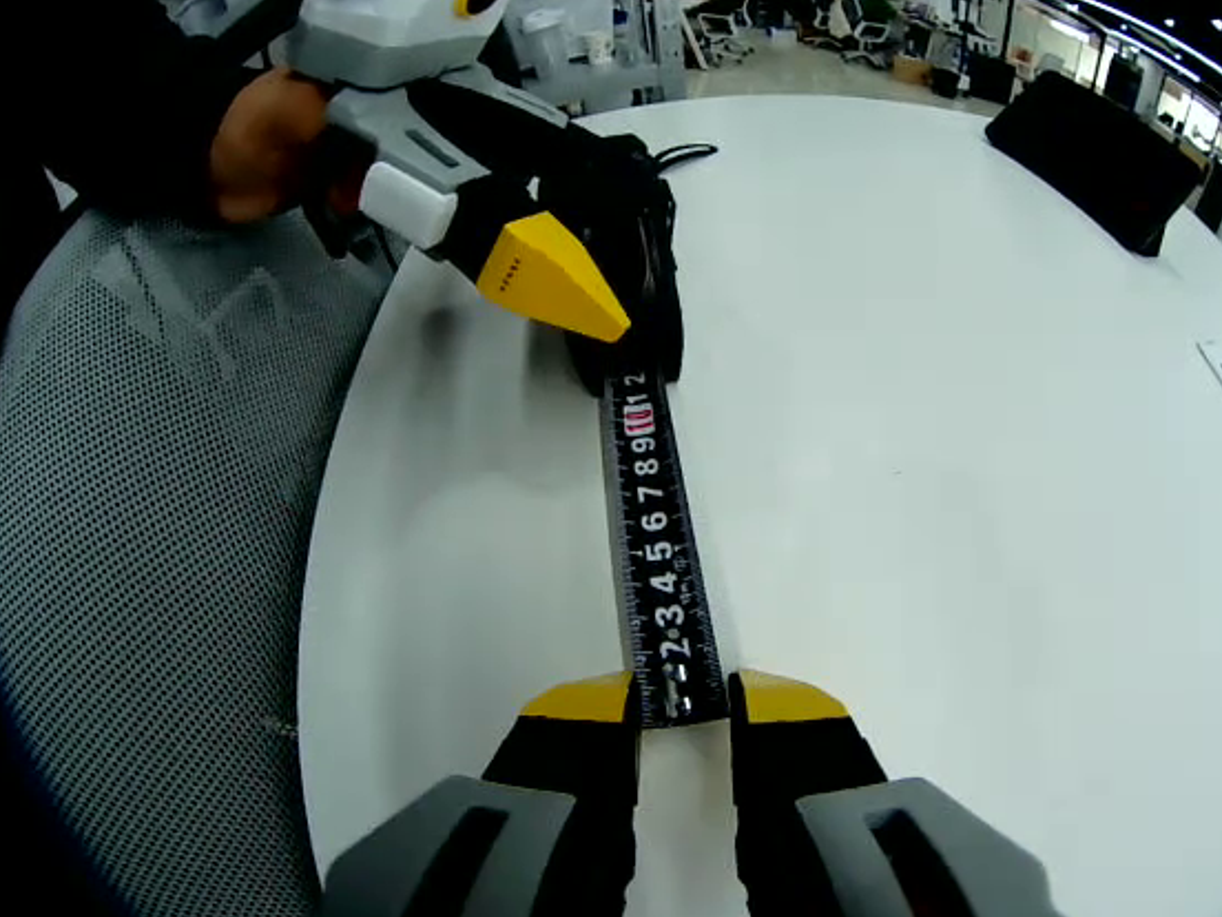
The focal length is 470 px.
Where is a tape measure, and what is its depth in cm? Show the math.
Location: (665, 612)
Endpoints: (615, 557), (693, 542)
Size in pixels = sqrt((693 - 615)**2 + (557 - 542)**2) = 79 px
Actual size ~ 2.3 cm
Depth = focal length * actual size / size in pixels = 470 * 2.3 / 79 = 13.7 cm
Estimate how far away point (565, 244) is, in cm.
12.8
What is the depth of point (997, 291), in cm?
20.8
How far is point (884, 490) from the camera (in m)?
0.15
